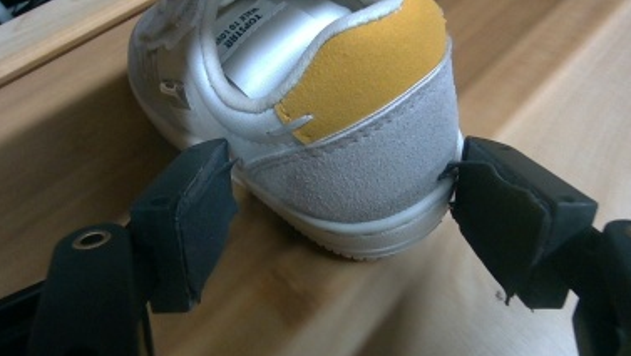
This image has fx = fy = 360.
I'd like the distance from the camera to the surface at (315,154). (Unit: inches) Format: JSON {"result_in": 3.4}
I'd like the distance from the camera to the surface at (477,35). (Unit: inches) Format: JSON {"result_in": 7.1}
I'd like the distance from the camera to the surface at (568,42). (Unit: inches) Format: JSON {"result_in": 6.7}
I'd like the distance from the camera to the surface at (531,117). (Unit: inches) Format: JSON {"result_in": 5.9}
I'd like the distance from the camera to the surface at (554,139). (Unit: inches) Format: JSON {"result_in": 5.6}
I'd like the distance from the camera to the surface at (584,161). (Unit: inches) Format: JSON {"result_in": 5.4}
